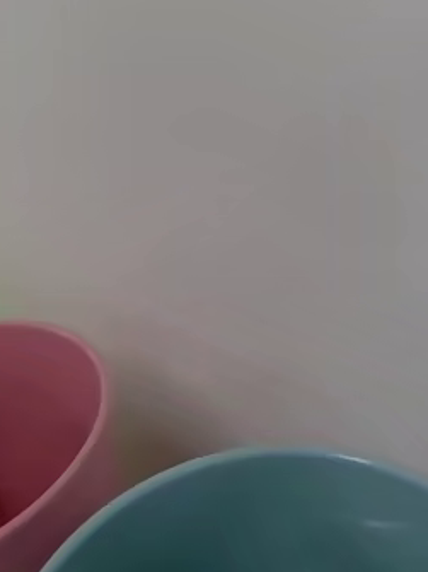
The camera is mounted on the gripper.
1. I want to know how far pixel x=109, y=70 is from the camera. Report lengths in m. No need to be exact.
The z-distance from the camera to pixel x=109, y=70 is 0.31 metres.
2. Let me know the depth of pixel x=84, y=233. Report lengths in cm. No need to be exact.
In camera coordinates, pixel x=84, y=233 has a depth of 38 centimetres.
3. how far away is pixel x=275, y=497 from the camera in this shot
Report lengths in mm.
The depth of pixel x=275, y=497 is 264 millimetres.
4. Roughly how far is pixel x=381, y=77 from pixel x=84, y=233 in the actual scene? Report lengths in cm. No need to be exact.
The segment joining pixel x=381, y=77 and pixel x=84, y=233 has a length of 20 centimetres.
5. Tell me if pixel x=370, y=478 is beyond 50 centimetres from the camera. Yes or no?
no
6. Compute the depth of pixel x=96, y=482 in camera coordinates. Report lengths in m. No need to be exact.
Pixel x=96, y=482 has a depth from the camera of 0.28 metres.
